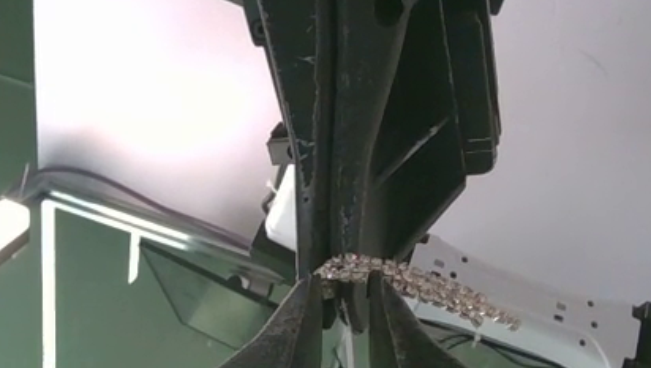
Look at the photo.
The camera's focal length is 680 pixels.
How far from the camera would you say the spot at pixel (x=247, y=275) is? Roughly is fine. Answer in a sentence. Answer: I'd say 0.99 m.
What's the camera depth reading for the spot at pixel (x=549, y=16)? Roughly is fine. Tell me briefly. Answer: 0.76 m, roughly.
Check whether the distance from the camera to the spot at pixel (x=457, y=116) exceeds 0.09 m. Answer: Yes
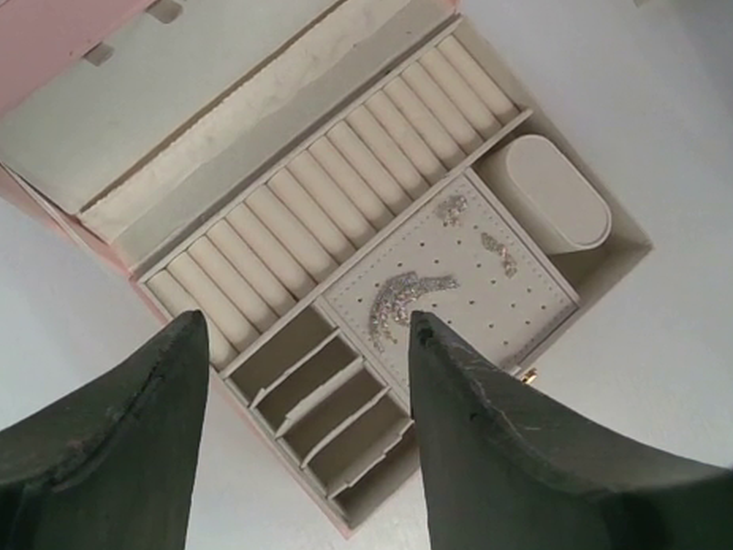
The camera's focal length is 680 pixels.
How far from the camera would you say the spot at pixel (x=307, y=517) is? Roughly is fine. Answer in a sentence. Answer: I'd say 0.42 m.
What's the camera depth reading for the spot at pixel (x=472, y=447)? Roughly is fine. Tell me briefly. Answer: 0.09 m, roughly.
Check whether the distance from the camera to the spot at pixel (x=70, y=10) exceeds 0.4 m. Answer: No
